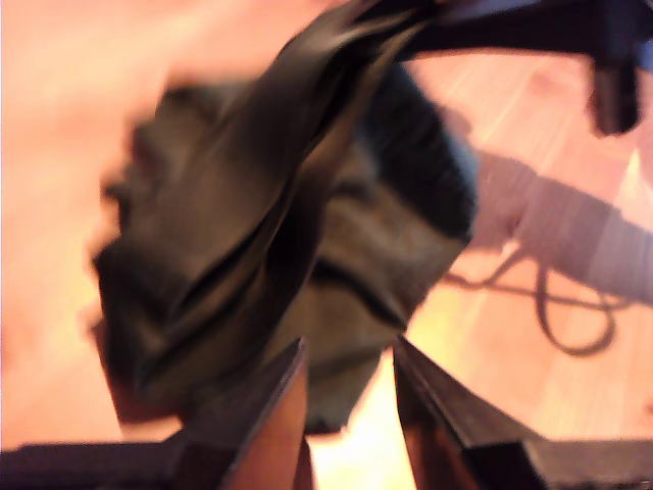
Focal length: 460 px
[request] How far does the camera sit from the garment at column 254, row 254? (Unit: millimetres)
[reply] The garment at column 254, row 254 sits about 196 mm away.
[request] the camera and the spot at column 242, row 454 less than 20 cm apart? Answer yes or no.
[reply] Yes
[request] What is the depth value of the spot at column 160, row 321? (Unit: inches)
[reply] Estimated at 7.2 in.
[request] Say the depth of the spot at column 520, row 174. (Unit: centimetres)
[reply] Depth: 30.1 cm.
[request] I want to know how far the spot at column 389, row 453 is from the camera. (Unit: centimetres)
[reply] Somewhere near 19.3 cm.
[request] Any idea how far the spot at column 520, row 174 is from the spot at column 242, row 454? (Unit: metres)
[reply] About 0.275 m apart.
